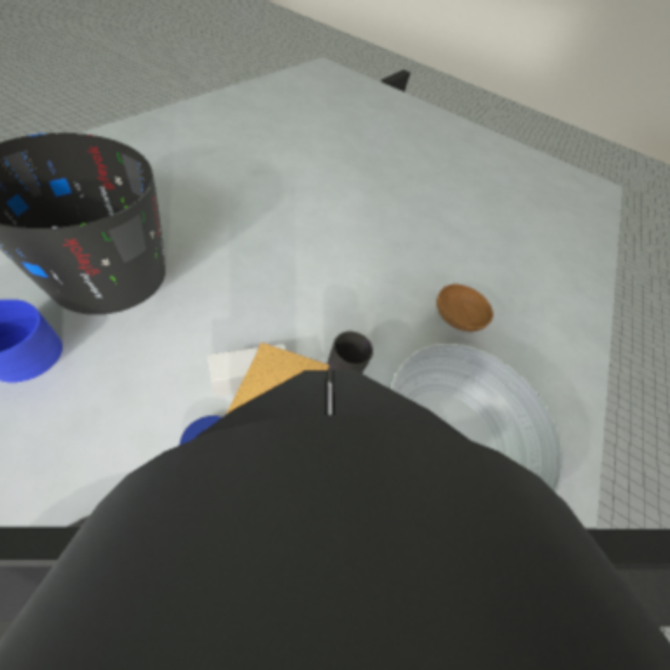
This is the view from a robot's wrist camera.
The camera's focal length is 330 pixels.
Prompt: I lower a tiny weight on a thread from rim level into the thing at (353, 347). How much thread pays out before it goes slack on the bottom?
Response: around 2.7 inches

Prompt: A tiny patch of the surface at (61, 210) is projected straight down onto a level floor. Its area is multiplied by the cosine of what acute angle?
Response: around 83°

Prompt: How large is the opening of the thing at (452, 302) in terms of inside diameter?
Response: around 3.6 inches

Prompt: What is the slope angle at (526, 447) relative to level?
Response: around 56°

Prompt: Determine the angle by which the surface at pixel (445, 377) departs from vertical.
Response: around 44°

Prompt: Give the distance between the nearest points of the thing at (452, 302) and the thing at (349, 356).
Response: around 6.9 inches

